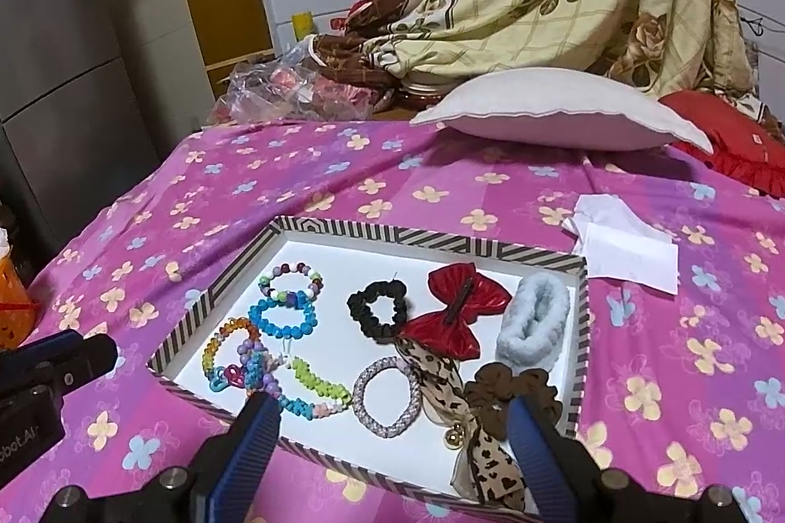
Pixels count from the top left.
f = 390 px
Operator: Answer with the object that is smaller in real life, the white pillow seen at column 548, row 107 or the black scrunchie seen at column 395, row 289.
Robot: The black scrunchie.
Operator: I need the black scrunchie seen at column 395, row 289 at the grey fluffy scrunchie seen at column 530, row 339. Do I move it left or right in the picture?
Robot: Right.
Operator: The white pillow seen at column 548, row 107: which way does the black scrunchie seen at column 395, row 289 have to move to get there, right or left?
Robot: Right.
Operator: Across the image, toward the black scrunchie seen at column 395, row 289, which way does the paper seen at column 619, row 246 need to go? Left or right?
Robot: Left.
